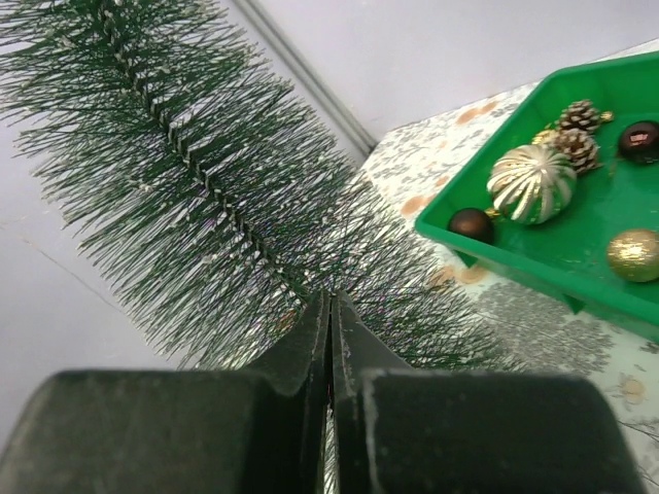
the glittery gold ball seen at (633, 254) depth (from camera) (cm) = 27.3
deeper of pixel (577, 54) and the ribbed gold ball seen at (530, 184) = pixel (577, 54)
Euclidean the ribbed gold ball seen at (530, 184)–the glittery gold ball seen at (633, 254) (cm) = 10.6
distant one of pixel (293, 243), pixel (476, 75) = pixel (476, 75)
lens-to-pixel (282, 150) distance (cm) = 16.7
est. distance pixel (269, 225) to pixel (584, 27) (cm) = 55.0
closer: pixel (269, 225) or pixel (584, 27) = pixel (269, 225)
